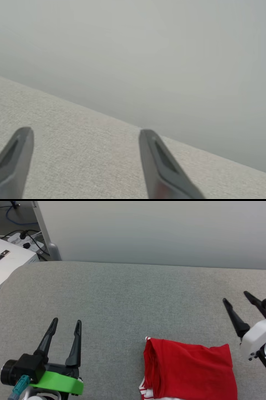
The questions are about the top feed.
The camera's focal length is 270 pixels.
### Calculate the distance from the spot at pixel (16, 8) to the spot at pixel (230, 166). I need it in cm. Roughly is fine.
51 cm

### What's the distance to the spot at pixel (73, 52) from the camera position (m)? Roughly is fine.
0.56 m

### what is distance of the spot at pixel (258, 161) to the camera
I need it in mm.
565 mm

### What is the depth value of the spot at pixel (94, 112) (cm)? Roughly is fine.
43 cm

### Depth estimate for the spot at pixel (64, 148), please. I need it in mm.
352 mm

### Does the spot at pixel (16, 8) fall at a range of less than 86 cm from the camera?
Yes

